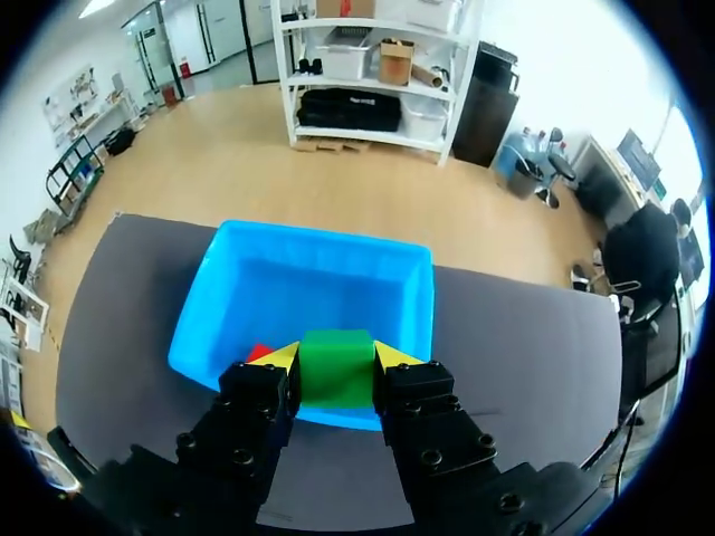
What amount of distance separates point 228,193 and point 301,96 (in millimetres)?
848

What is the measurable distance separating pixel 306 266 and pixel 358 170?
128.2 centimetres

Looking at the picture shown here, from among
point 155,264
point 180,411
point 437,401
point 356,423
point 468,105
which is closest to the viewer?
point 437,401

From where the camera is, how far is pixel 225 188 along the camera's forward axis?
1366 mm

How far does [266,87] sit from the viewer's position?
2.351 m

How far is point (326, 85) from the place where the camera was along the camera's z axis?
1388mm

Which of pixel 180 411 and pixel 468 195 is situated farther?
pixel 468 195

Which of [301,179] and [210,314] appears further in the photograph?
[301,179]

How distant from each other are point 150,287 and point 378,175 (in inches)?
52.94

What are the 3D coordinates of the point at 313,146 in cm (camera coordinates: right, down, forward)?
(-22.8, -81.8, 155.6)

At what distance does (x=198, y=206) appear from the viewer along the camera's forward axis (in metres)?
1.295

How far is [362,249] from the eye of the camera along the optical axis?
0.763 ft

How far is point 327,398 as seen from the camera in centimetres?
9.6

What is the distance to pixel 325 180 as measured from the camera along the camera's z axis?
4.474 feet

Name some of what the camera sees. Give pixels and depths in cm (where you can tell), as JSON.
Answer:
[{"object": "red cube", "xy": [259, 353]}, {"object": "blue plastic box", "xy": [324, 233], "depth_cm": 22.9}, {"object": "green cube", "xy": [336, 373], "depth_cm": 9.7}]

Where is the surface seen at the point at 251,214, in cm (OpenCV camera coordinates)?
(-52.2, -25.6, 124.0)

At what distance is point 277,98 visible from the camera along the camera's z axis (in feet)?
6.851

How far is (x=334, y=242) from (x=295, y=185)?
122.7 cm
